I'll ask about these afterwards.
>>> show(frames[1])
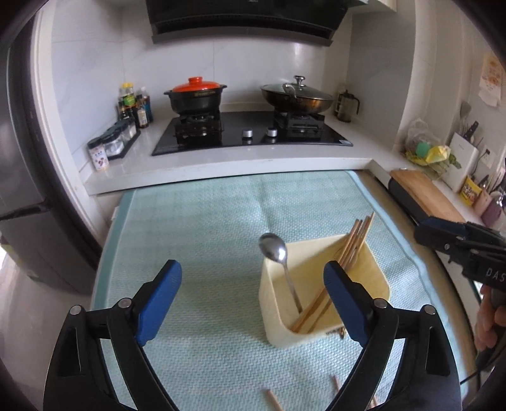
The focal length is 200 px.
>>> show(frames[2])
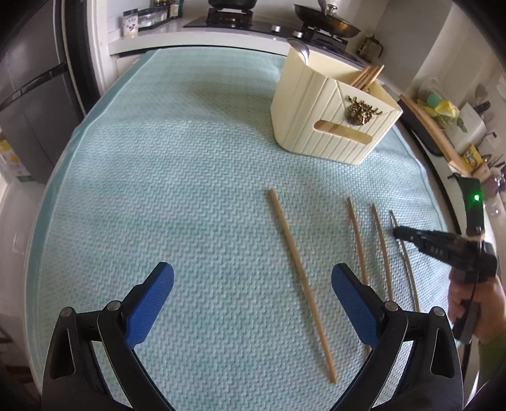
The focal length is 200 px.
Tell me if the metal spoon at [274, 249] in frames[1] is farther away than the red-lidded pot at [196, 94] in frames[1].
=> no
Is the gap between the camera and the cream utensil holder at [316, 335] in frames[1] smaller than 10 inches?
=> yes
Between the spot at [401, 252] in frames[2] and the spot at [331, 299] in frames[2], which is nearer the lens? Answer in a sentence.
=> Depth-wise, of the spot at [331, 299] in frames[2] and the spot at [401, 252] in frames[2], the nearer is the spot at [331, 299] in frames[2].
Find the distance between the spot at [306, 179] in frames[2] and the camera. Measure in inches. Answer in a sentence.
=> The distance from the camera to the spot at [306, 179] in frames[2] is 9.9 inches.
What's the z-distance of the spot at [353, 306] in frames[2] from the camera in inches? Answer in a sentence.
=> The estimated depth of the spot at [353, 306] in frames[2] from the camera is 3.1 inches.
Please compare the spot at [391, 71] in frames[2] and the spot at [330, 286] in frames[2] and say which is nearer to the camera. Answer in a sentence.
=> Of the spot at [391, 71] in frames[2] and the spot at [330, 286] in frames[2], the lower depth value goes to the spot at [330, 286] in frames[2].
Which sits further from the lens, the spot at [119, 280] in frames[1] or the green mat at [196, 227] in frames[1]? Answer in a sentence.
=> When the green mat at [196, 227] in frames[1] and the spot at [119, 280] in frames[1] are compared by camera distance, the farther is the green mat at [196, 227] in frames[1].
